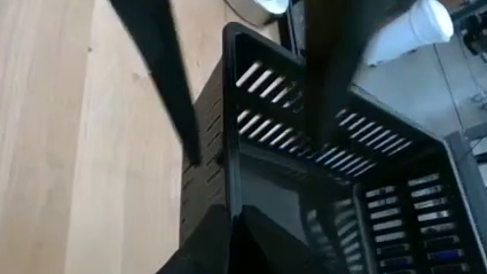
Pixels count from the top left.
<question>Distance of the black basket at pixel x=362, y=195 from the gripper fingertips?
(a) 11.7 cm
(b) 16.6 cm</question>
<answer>b</answer>
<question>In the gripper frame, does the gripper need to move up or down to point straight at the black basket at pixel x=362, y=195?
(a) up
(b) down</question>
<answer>b</answer>
